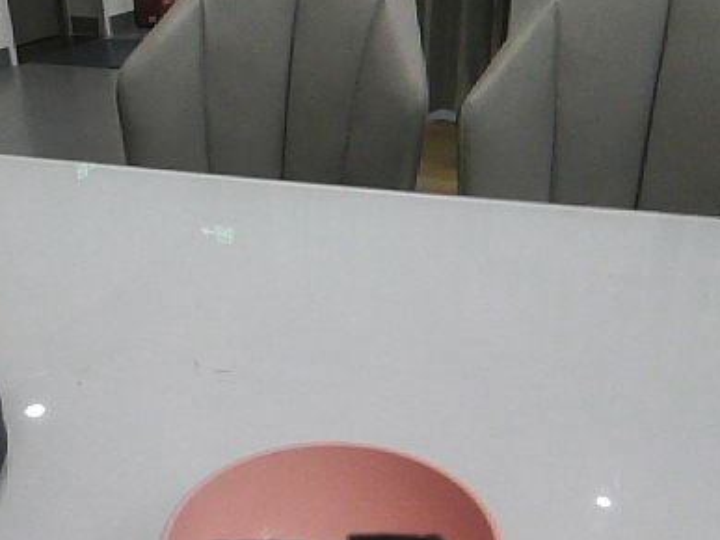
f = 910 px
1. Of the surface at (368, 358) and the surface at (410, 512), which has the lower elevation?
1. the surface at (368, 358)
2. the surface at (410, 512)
1.
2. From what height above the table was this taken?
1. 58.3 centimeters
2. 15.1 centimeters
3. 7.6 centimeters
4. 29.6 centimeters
4.
